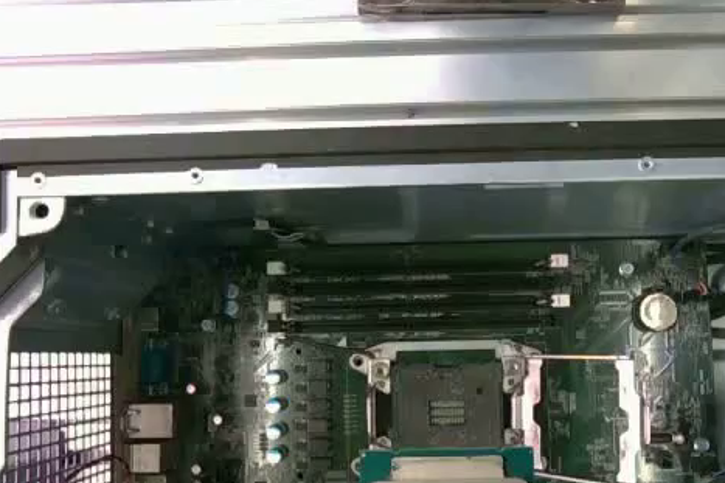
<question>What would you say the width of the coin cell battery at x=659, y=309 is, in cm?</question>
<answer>2.3</answer>
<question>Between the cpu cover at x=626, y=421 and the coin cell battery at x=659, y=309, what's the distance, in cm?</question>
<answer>6.2</answer>
